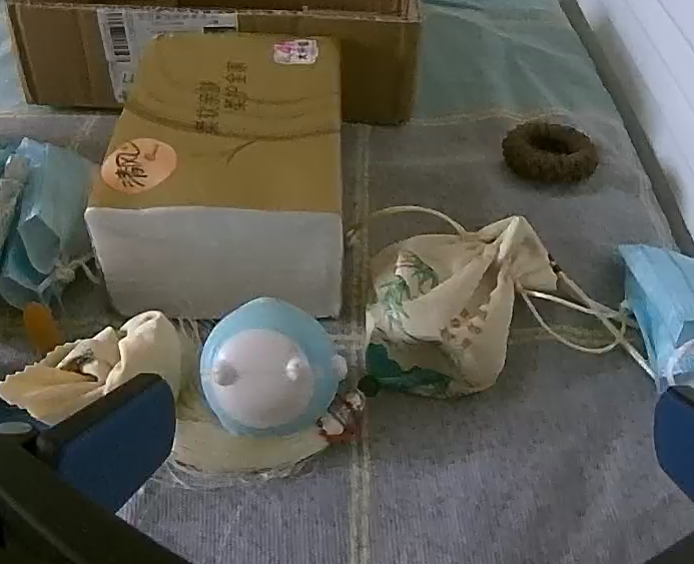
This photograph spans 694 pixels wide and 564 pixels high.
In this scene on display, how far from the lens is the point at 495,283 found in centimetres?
27.3

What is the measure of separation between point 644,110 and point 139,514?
0.353 meters

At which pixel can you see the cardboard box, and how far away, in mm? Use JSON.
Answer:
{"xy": [214, 18], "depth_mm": 346}

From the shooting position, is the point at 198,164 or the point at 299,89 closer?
the point at 198,164

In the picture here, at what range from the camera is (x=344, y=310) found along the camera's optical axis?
30.5 centimetres

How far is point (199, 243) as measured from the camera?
0.880 feet

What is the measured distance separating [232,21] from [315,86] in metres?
0.071

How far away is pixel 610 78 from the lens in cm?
46.9

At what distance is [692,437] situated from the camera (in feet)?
0.368

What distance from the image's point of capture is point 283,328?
236mm

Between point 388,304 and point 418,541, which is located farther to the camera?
point 388,304

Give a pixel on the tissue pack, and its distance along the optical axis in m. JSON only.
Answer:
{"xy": [222, 178], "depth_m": 0.267}

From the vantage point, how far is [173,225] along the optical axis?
10.31 inches

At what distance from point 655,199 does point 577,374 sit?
0.133 metres

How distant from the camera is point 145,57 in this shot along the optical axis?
0.327 m

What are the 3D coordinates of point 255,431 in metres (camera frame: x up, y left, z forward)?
(-0.048, 0.030, 0.236)

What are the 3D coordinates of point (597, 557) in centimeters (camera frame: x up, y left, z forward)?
(-9.4, -8.1, 22.8)

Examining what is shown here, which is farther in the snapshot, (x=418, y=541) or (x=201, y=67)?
(x=201, y=67)

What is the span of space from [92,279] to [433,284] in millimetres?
143
